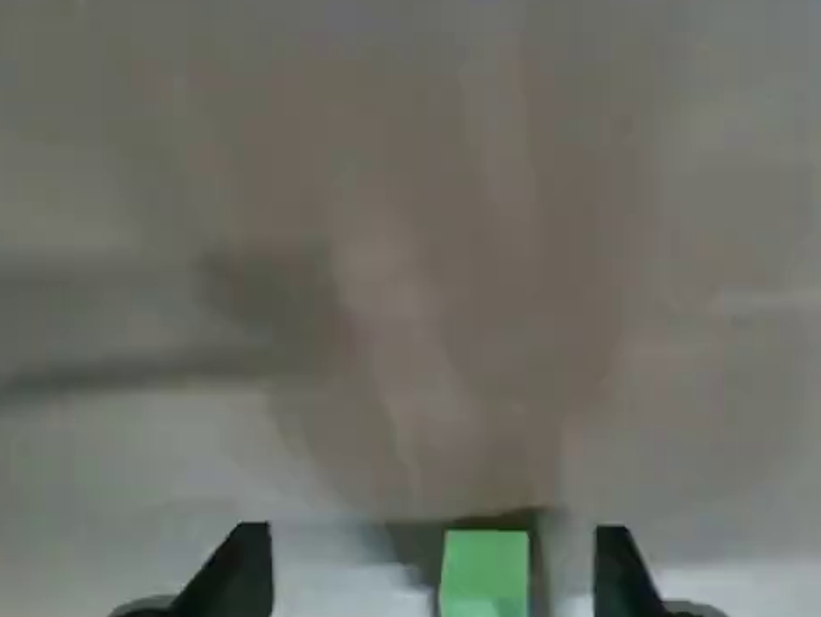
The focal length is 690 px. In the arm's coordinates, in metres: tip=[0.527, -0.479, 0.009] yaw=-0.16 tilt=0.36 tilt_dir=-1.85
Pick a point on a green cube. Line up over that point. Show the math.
Green cube: pixel (484, 589)
Spot straight below the gripper: (436, 546)
Gap right in the picture ≈ 0.011 m
Gap up in the picture ≈ 0.000 m
Picture right, in the arm's axes = (cos(yaw), sin(yaw)) = (cos(-0.16), sin(-0.16)) = (0.987, -0.159)
Picture up, in the arm's axes = (-sin(yaw), cos(yaw)) = (0.159, 0.987)
Move = gap right · picture right + gap up · picture up = 0.011 · (0.987, -0.159) + 0.000 · (0.159, 0.987) = (0.011, -0.002) m
New position = tip + move = (0.527, -0.479) + (0.011, -0.002) = (0.538, -0.481) m
Distance to move = √(0.011² + (-0.002)²) = 0.011 m
Lined up to begin with (within 0.02 m)? 0.011 < 0.02, so yes
